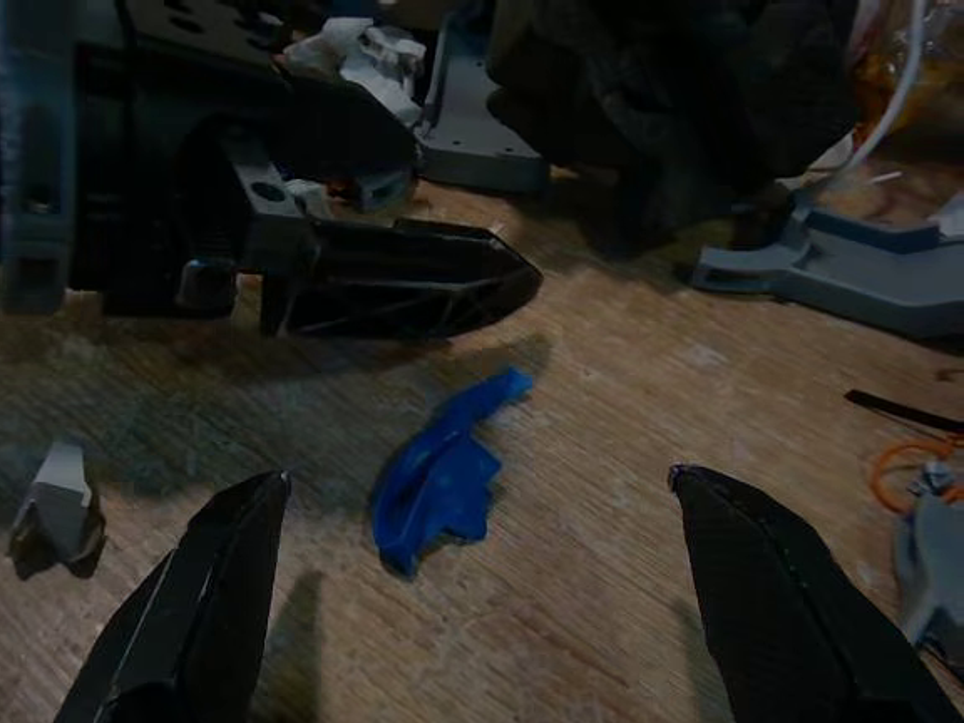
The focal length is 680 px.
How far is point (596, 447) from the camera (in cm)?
16.7
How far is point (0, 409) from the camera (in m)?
0.16
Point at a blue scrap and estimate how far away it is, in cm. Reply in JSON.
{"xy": [434, 494], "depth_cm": 14.9}
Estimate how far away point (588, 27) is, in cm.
18.8
